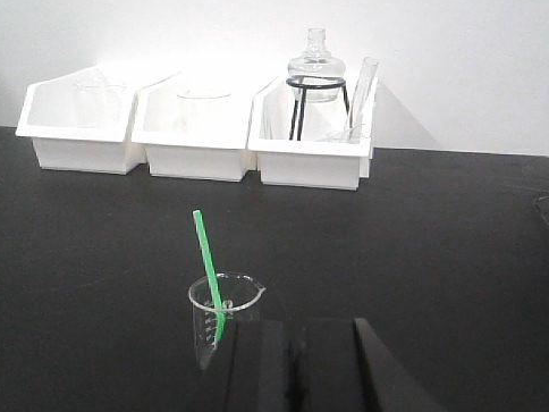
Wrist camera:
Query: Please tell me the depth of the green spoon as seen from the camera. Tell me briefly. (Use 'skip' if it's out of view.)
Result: Roughly 39.7 centimetres from the viewpoint.
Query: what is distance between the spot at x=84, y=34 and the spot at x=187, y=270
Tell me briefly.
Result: About 57.3 centimetres.
